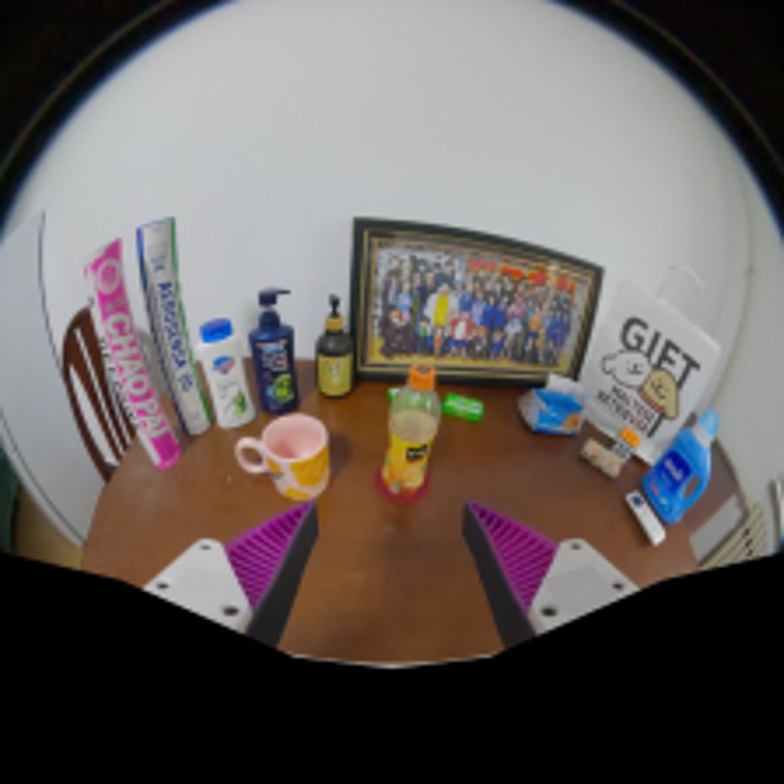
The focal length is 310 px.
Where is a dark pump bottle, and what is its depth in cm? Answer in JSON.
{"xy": [274, 341], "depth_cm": 48.0}
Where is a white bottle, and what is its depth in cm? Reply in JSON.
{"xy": [218, 348], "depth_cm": 43.2}
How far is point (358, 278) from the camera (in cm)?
57.7
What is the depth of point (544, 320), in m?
0.671
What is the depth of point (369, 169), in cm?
50.2
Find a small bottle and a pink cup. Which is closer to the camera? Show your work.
Small bottle: at (414, 411), depth: about 35.7 cm
Pink cup: at (295, 446), depth: about 46.6 cm
Comparison: 35.7 < 46.6
Closer: small bottle
